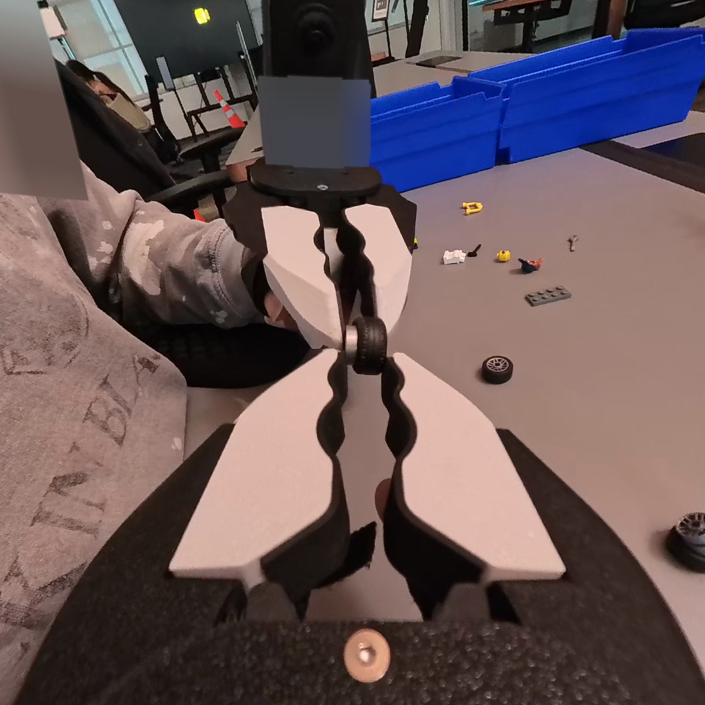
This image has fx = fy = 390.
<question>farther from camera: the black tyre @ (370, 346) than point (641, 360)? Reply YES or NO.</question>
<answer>NO</answer>
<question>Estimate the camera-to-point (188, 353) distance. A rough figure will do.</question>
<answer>353 millimeters.</answer>
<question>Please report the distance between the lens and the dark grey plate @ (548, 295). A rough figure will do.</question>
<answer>Close to 328 millimeters.</answer>
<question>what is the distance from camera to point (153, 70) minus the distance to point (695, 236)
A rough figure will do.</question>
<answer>That's about 4233 millimeters.</answer>
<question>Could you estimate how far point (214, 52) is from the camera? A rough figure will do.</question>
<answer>Roughly 4657 millimeters from the viewpoint.</answer>
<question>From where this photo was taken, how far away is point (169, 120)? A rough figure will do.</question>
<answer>Roughly 4929 millimeters from the viewpoint.</answer>
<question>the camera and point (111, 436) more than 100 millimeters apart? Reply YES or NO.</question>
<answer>YES</answer>
